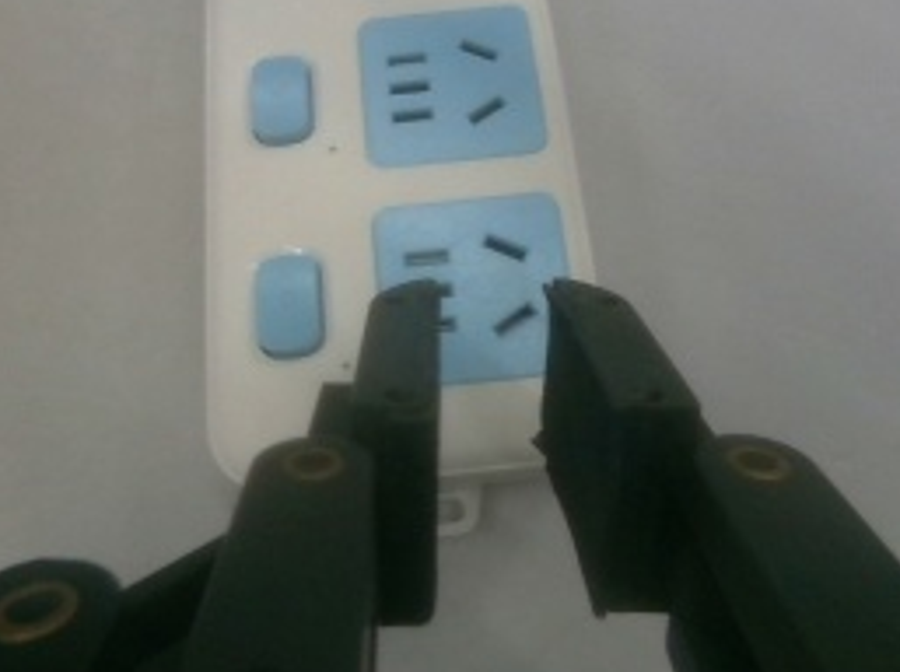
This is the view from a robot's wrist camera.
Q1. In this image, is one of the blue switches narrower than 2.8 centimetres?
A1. yes

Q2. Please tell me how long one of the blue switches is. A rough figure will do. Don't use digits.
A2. two centimetres

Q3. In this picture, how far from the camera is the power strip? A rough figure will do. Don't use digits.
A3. fourteen centimetres

